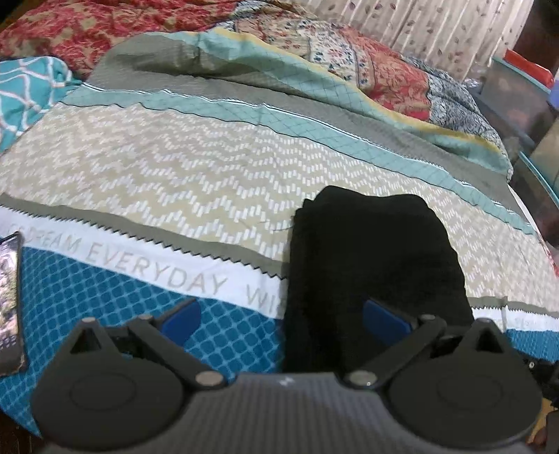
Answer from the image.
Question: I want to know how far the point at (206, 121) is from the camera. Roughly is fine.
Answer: approximately 40 centimetres

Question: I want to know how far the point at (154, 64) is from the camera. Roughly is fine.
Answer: approximately 46 centimetres

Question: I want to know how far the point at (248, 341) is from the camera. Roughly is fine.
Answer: approximately 20 centimetres

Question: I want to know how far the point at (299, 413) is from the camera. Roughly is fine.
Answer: approximately 5 centimetres

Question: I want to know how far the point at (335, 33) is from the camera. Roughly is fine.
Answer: approximately 65 centimetres

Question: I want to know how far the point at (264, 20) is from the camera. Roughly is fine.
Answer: approximately 60 centimetres

